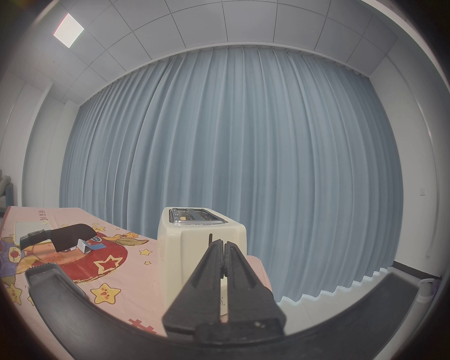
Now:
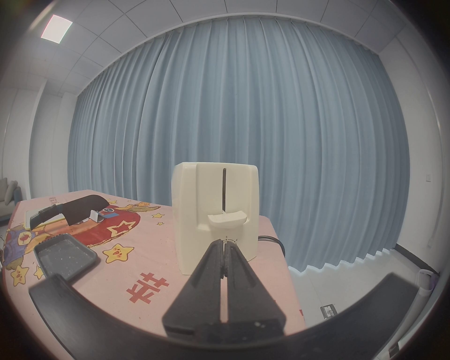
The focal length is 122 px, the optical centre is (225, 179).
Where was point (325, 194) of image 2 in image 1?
[319, 223]
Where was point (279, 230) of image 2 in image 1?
[271, 262]
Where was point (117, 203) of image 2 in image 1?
[105, 230]
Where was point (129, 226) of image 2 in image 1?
[115, 262]
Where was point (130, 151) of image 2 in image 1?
[124, 172]
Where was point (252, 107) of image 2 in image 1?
[247, 138]
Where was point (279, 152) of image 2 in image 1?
[272, 183]
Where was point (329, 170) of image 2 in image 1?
[323, 199]
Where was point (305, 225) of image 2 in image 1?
[299, 255]
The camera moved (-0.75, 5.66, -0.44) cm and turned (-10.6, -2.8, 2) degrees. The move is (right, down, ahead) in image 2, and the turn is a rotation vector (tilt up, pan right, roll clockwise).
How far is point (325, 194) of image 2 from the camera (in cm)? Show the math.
In image 1: (319, 223)
Lens distortion: too large to triangulate
Depth ≈ 78.1 cm
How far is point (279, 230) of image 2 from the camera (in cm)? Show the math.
In image 1: (271, 262)
Lens distortion: too large to triangulate
Depth ≈ 88.9 cm
